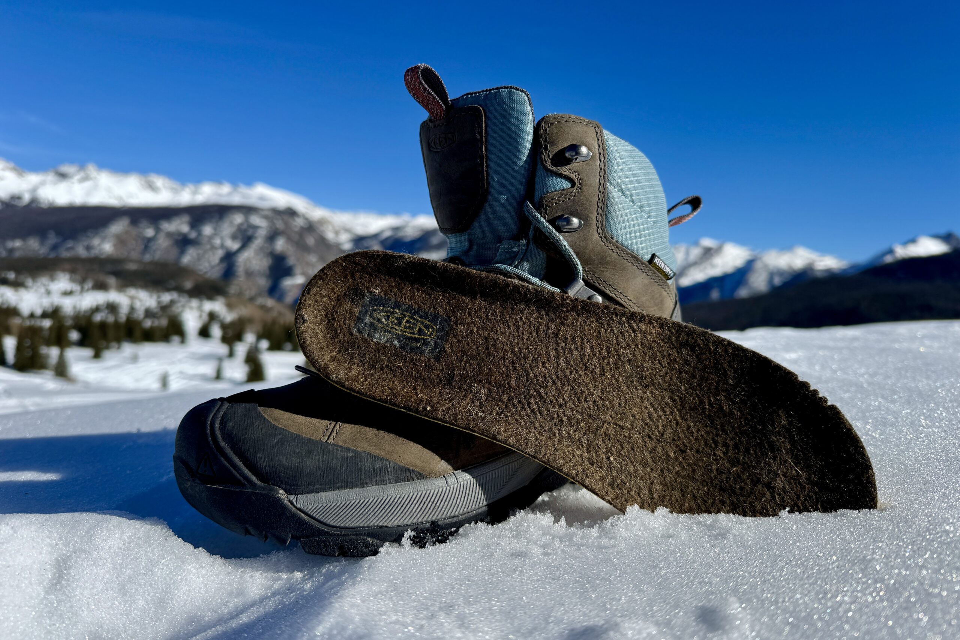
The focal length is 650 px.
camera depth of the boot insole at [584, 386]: 284 millimeters
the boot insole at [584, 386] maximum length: 261 millimeters
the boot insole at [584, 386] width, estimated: 74 millimeters
